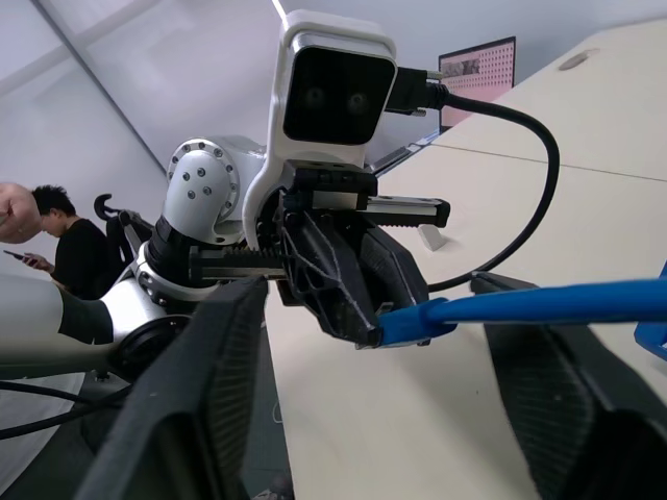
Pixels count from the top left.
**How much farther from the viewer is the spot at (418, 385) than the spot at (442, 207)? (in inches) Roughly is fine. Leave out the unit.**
5

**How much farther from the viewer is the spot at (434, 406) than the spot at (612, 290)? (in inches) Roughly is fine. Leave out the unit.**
9

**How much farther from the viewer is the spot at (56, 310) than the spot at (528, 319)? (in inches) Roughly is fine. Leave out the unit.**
8

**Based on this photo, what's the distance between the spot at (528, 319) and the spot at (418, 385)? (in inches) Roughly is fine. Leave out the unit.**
10

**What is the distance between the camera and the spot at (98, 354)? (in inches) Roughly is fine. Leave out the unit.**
12

